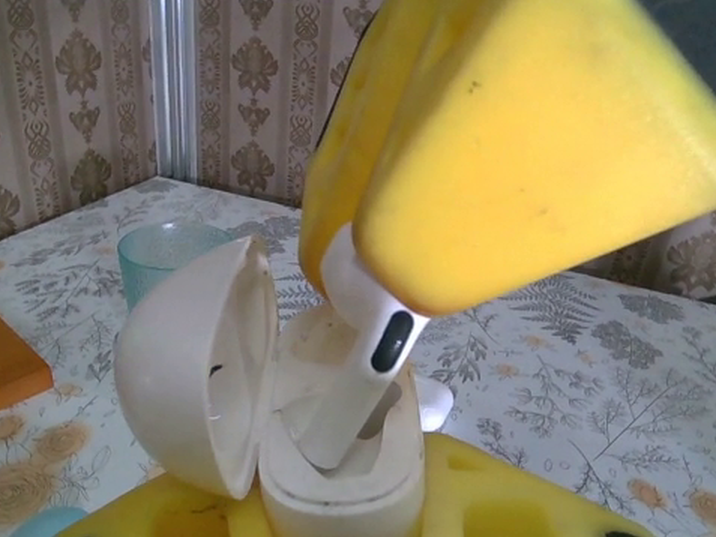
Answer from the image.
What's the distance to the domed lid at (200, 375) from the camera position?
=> 61 mm
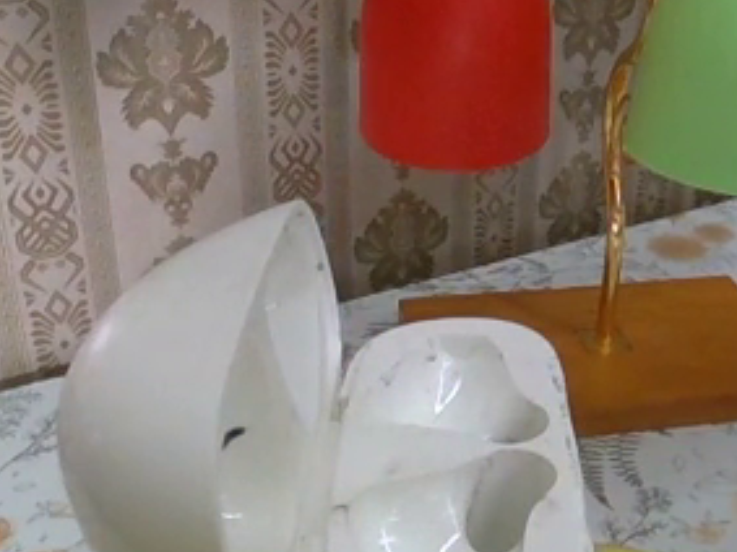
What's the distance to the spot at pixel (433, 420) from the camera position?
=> 89 mm
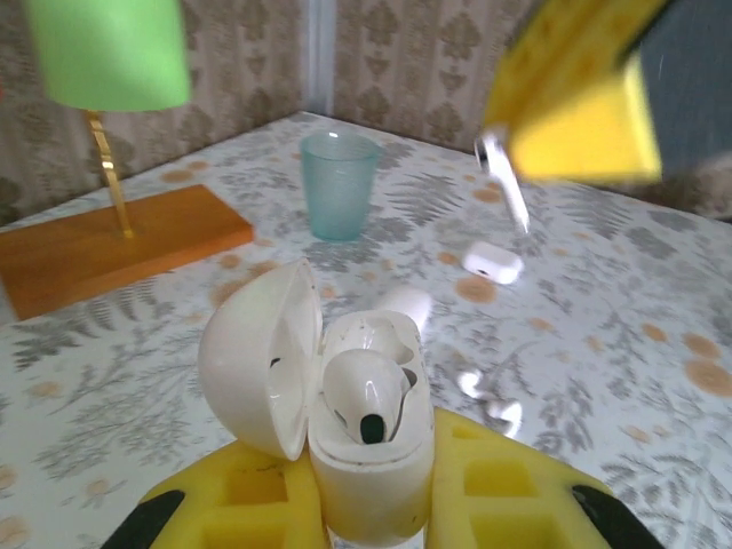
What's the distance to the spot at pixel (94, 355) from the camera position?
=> 328 mm
